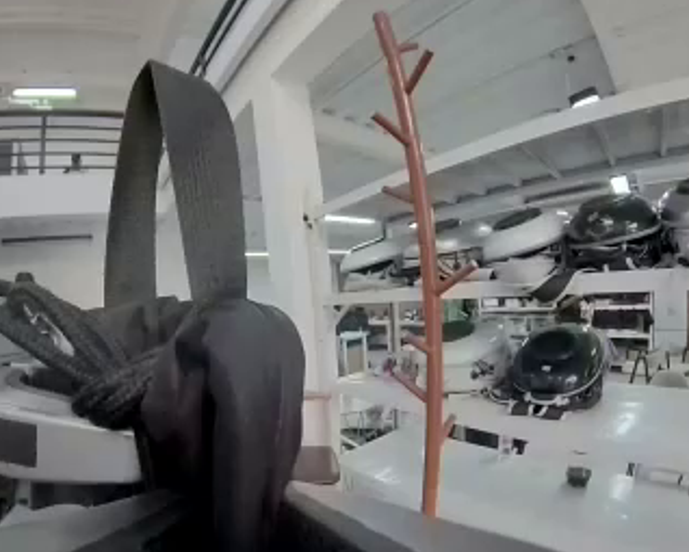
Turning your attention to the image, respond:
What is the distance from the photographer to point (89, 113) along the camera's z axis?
3.272m

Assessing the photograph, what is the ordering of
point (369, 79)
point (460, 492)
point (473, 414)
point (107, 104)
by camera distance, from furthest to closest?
point (107, 104)
point (369, 79)
point (460, 492)
point (473, 414)

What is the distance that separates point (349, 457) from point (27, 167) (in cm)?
450.5

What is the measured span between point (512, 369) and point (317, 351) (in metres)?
0.923

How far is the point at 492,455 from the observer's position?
1.588 m

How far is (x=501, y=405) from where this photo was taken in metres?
1.145

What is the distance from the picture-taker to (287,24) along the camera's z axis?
1.589 metres

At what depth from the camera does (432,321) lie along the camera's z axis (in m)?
0.660

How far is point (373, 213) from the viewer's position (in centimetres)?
188.6

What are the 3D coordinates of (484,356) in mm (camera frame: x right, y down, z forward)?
(550, 294, 1279)

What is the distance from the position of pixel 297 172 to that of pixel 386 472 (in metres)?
1.680

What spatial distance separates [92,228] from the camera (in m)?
3.681

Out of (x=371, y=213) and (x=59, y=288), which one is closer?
(x=371, y=213)

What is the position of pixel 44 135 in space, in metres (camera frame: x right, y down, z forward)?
(-3.495, -1.935, 2.848)

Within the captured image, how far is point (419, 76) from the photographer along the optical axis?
64.1 cm

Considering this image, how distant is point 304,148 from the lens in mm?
1865

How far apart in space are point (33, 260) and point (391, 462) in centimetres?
475.0

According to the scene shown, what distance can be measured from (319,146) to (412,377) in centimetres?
216.2

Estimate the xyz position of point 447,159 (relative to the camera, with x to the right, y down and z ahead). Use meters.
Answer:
(0.364, -0.402, 1.167)

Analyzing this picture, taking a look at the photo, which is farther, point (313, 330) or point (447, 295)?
point (313, 330)

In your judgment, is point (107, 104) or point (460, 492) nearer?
point (460, 492)

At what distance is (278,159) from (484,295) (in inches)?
49.10

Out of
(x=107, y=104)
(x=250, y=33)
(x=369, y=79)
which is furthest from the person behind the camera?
(x=107, y=104)
